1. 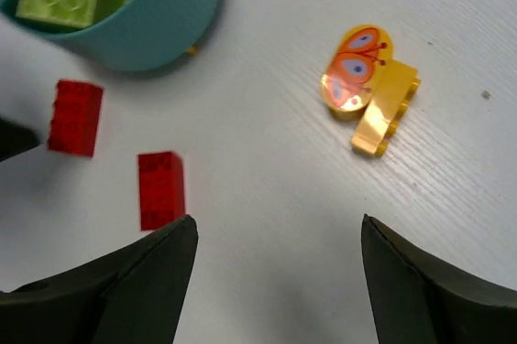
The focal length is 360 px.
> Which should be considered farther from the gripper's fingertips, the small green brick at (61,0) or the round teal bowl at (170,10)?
the small green brick
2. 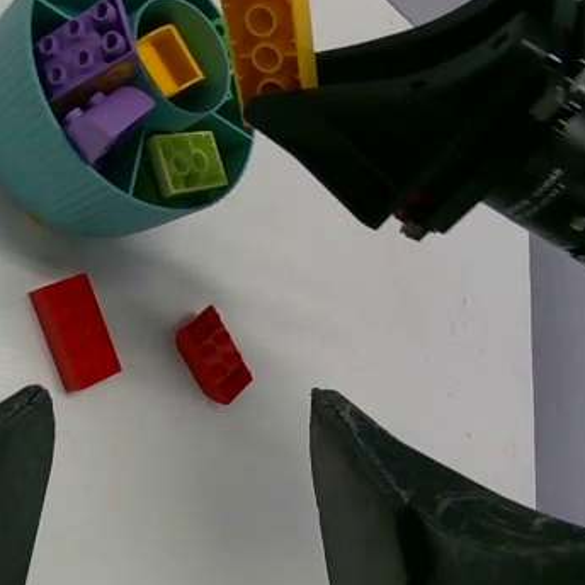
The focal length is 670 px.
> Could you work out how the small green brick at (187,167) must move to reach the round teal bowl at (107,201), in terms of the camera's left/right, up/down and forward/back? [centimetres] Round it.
4cm left, then 2cm down, then 2cm back
